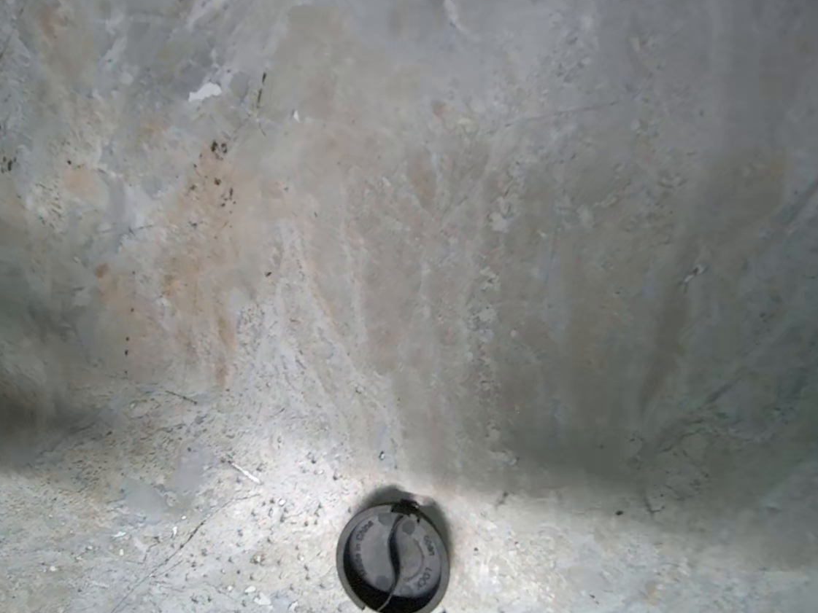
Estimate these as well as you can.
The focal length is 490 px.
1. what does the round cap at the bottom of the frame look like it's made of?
Dark grey or black plastic
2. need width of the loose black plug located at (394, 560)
3.7 cm
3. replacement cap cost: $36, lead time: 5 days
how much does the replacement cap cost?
The replacement cap costs $36.
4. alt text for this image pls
A round dark cap with a curved ridge sits at the bottom edge of a worn, stained grey surface.
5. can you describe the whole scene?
The view shows a rough grey surface with rusty-brown stains, pale streaks, scratches and small dark specks. A round dark cap with a curved ridge and raised lettering is at the bottom edge, in a brightly lit area. The rest of the surface is dimmer, with soft shadows on the left and right.
